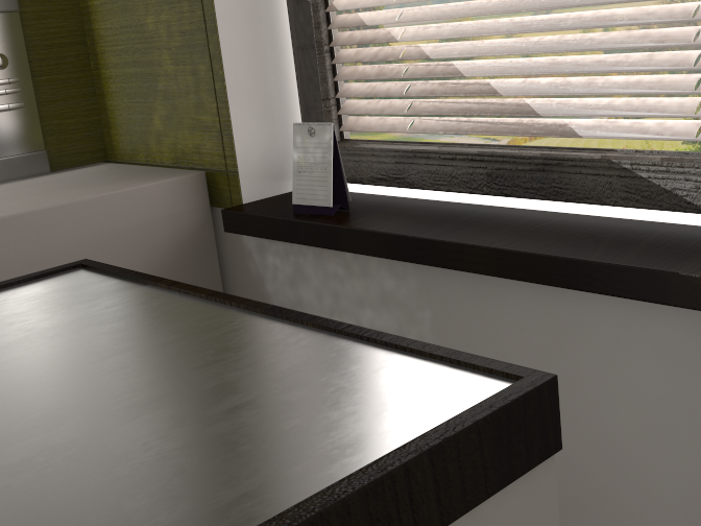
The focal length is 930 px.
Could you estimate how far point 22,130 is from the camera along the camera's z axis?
218 centimetres

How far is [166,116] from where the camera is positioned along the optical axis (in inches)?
82.0

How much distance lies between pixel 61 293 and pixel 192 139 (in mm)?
1105

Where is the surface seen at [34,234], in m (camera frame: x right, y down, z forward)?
(-0.58, -0.05, 1.77)

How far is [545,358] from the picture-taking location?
1.44 meters

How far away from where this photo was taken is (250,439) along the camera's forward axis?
57 cm

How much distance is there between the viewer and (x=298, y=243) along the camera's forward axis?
5.73ft

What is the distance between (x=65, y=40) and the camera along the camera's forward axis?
2236 millimetres

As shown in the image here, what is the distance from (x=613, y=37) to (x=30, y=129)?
4.57 ft

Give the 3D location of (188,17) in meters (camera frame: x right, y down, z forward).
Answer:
(-0.33, -0.51, 1.92)

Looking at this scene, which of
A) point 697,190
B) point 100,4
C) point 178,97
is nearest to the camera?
point 697,190

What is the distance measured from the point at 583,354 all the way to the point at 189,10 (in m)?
1.09

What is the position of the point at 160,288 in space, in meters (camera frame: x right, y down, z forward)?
(-0.19, 0.02, 0.94)

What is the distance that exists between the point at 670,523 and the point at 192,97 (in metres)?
1.27

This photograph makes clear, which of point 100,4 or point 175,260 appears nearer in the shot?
point 175,260

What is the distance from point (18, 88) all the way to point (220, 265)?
0.63 meters

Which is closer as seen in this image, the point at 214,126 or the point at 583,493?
the point at 583,493

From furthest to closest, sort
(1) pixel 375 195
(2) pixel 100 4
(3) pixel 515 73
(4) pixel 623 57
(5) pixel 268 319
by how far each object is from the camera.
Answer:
(2) pixel 100 4 → (1) pixel 375 195 → (3) pixel 515 73 → (4) pixel 623 57 → (5) pixel 268 319

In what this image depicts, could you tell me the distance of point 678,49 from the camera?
10063 millimetres

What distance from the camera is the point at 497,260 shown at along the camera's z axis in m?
1.38

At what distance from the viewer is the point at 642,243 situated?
51.3 inches

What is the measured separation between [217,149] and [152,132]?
0.84 ft

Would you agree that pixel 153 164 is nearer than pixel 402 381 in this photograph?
No
